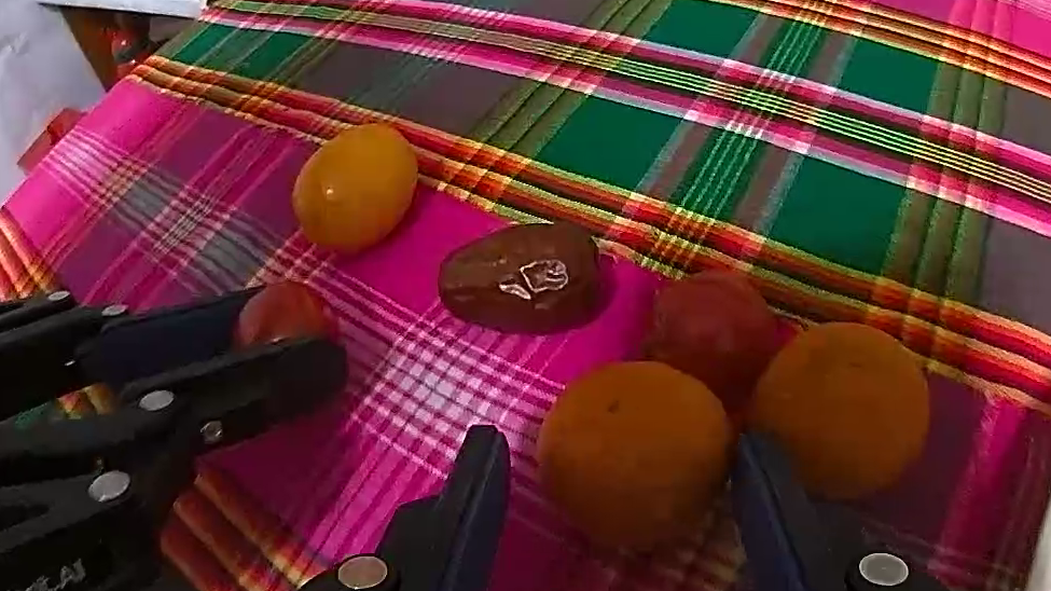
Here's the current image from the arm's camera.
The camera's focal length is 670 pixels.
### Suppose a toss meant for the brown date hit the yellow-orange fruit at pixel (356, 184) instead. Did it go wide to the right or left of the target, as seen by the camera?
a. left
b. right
a.

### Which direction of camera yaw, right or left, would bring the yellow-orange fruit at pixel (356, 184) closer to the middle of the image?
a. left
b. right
a.

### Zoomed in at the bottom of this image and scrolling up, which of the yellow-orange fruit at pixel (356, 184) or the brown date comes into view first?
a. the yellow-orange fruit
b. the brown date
b.

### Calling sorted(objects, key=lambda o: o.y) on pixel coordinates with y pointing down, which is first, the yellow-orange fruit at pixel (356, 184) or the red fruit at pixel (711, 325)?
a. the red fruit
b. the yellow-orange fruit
b.

